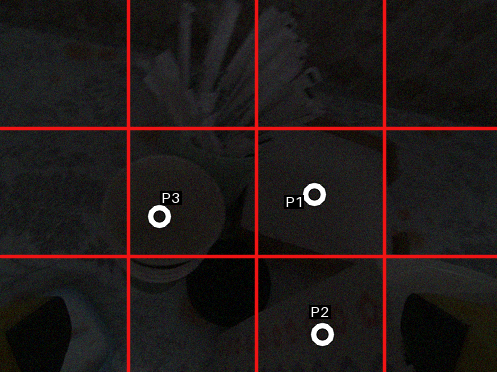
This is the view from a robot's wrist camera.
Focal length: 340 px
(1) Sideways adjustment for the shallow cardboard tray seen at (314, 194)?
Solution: right 10.6 centimeters
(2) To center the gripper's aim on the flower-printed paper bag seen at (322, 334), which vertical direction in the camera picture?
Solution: down
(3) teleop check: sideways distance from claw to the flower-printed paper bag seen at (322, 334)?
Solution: right 4.5 centimeters
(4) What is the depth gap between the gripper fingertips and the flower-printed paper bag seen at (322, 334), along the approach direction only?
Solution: 5.1 centimeters
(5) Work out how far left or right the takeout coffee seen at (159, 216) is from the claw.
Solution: left 7.0 centimeters
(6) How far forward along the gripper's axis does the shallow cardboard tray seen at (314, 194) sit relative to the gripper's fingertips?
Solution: 31.5 centimeters
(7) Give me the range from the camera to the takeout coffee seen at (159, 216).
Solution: 33.8 centimeters
